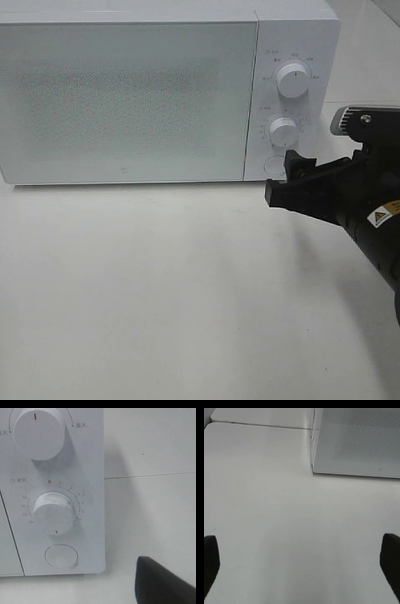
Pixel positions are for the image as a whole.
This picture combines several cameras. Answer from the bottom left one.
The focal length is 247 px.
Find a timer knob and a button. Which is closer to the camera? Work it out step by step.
Timer knob: pixel (53, 512), depth ≈ 21.2 cm
Button: pixel (61, 555), depth ≈ 26.5 cm
Compare the depths: 21.2 < 26.5
Closer to the camera: timer knob
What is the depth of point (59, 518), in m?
0.216
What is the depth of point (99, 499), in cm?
22.2
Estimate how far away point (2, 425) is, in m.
0.190
